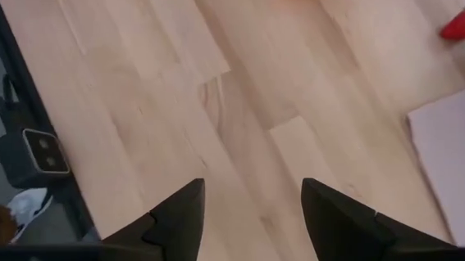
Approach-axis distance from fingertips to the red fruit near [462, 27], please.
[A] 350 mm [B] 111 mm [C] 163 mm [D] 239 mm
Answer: [D] 239 mm
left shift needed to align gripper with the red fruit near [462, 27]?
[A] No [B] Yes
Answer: [A] No
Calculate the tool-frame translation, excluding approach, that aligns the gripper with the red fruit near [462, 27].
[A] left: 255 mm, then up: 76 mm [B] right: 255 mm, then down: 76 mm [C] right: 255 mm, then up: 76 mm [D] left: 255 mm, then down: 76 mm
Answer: [C] right: 255 mm, then up: 76 mm
